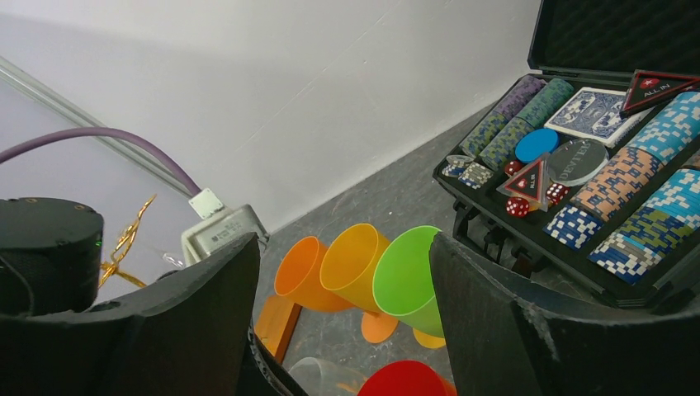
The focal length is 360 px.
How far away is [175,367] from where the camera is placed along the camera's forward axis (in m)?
0.077

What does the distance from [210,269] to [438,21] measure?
610 mm

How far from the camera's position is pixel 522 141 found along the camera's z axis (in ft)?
1.452

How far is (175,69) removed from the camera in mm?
734

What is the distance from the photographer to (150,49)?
711 millimetres

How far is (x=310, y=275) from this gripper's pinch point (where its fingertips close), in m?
0.278

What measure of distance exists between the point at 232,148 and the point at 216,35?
272 millimetres

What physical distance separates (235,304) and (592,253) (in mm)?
307

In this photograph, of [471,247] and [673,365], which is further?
[471,247]

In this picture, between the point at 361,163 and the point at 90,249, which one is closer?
the point at 90,249

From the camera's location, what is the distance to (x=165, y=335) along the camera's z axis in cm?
7.2

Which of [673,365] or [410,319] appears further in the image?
[410,319]

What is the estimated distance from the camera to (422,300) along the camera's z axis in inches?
13.42

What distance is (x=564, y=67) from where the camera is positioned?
475 millimetres

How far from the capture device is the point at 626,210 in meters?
0.308

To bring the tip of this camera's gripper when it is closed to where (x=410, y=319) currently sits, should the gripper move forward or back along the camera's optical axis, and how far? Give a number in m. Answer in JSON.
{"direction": "forward", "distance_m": 0.129}

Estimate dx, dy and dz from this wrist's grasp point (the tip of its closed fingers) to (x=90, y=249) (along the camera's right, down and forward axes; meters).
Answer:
(-0.128, 0.008, 0.028)

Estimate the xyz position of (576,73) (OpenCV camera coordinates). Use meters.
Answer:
(0.288, -0.159, 0.447)

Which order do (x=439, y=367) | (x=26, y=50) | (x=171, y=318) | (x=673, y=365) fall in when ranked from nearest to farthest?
(x=673, y=365)
(x=171, y=318)
(x=439, y=367)
(x=26, y=50)

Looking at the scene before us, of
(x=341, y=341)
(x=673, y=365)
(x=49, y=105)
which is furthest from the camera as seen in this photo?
(x=49, y=105)

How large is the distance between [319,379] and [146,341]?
0.268 meters

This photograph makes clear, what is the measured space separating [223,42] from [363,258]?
0.517 m

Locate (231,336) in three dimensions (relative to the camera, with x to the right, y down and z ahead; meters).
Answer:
(-0.037, 0.043, 0.112)

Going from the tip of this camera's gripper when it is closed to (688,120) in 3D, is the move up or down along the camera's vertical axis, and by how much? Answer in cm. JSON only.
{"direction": "up", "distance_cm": 8.5}

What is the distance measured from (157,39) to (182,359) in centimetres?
78.3

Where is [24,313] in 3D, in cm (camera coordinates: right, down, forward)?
(-15.0, 5.3, 16.4)

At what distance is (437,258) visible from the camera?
0.138 m
